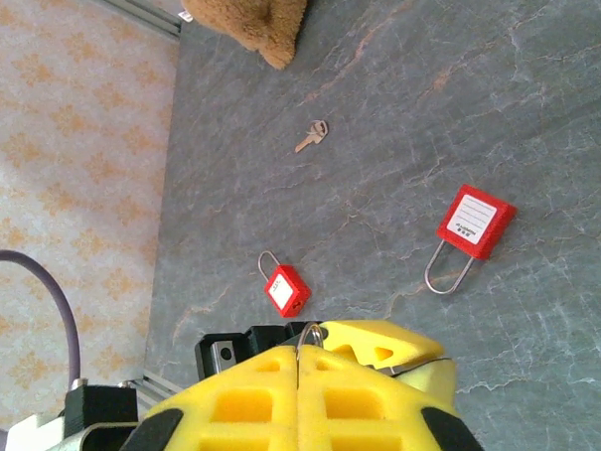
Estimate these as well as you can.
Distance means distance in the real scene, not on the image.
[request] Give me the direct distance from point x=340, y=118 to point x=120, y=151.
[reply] approx. 0.507 m
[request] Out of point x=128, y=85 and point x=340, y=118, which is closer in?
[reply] point x=340, y=118
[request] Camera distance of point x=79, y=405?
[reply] approx. 0.119 m
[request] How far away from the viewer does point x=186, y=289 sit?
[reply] approx. 0.611 m
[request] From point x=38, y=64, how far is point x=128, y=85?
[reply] approx. 0.152 m
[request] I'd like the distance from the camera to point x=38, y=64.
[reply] approx. 0.653 m
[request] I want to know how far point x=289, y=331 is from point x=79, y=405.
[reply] approx. 0.100 m
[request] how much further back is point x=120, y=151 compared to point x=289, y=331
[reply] approx. 0.547 m
